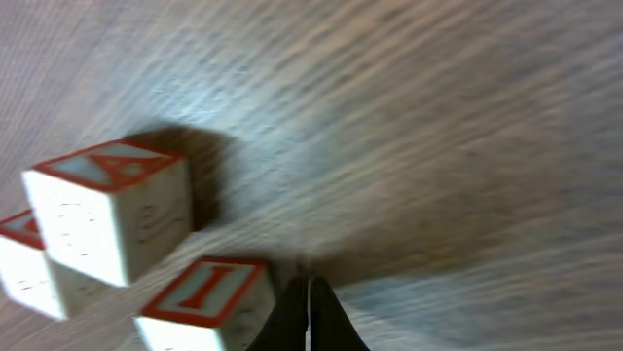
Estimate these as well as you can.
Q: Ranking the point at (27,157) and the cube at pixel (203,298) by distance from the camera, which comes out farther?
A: point at (27,157)
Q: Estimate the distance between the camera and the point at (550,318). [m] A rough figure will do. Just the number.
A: 0.08
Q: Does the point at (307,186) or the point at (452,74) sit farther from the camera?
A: point at (307,186)
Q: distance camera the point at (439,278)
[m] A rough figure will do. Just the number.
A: 0.09
